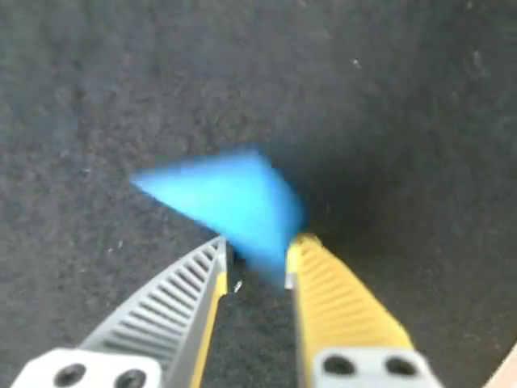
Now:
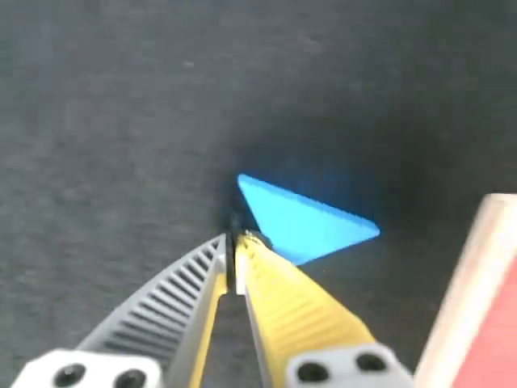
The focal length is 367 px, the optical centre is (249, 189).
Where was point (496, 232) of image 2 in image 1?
out of view
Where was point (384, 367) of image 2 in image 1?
on the gripper
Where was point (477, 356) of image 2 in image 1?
out of view
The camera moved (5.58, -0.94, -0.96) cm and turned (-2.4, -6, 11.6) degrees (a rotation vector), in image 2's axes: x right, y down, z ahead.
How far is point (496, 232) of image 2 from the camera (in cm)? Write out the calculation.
Same point in image 1: out of view, so can't triangulate
Estimated depth: about 11.2 cm
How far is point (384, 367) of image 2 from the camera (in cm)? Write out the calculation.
Same point in image 1: it moves with the camera, so can't triangulate
Estimated depth: about 7.2 cm
